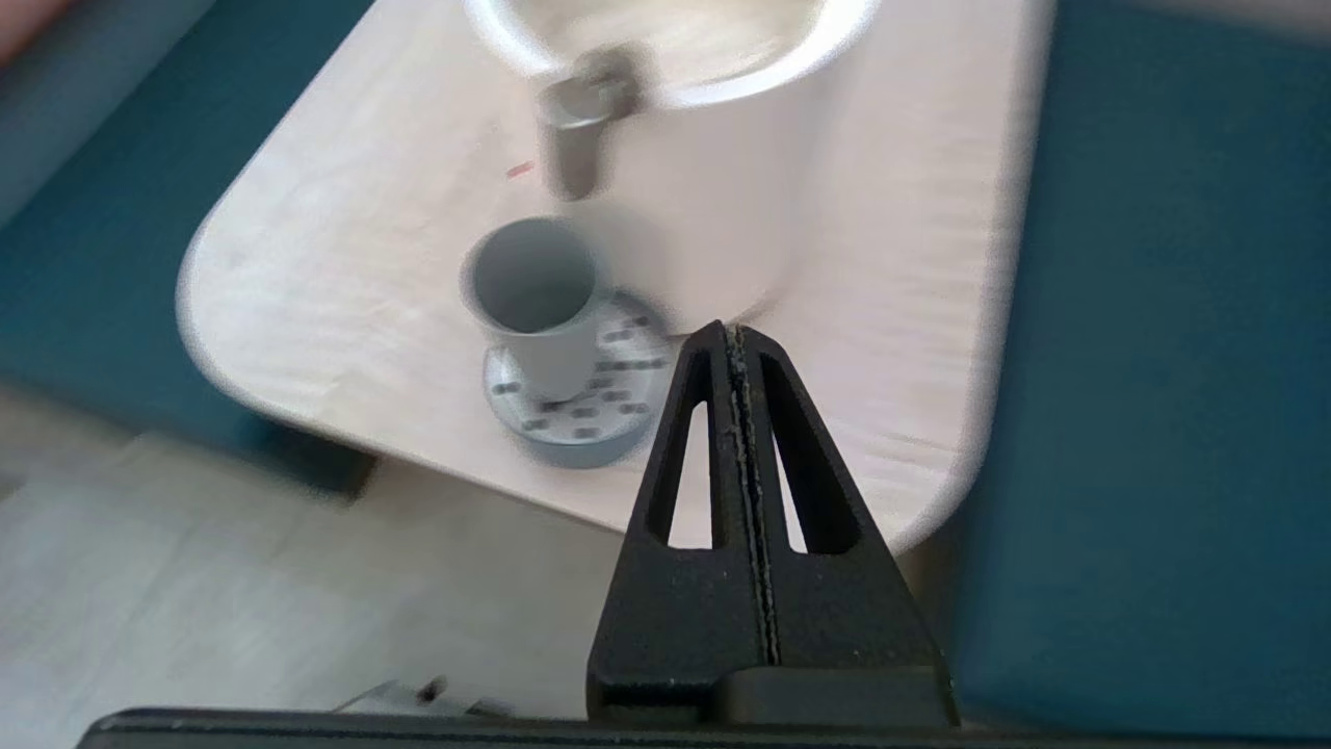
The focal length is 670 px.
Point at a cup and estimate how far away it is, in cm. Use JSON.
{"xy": [533, 268], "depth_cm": 38.3}
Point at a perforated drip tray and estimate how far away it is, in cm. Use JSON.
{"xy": [579, 433], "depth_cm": 43.2}
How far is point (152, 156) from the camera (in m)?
0.978
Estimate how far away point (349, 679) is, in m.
1.106
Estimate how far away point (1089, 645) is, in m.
0.685
